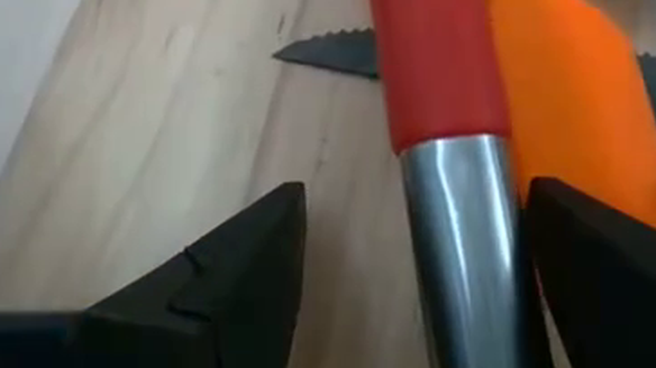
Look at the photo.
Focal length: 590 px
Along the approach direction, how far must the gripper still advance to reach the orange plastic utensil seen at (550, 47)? About 1.5 centimeters
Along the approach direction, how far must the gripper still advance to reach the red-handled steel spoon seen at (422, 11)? About 0.6 centimeters
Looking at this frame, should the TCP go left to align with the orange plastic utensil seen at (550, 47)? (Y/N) N
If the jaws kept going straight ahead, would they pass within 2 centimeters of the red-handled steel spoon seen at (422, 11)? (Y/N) N
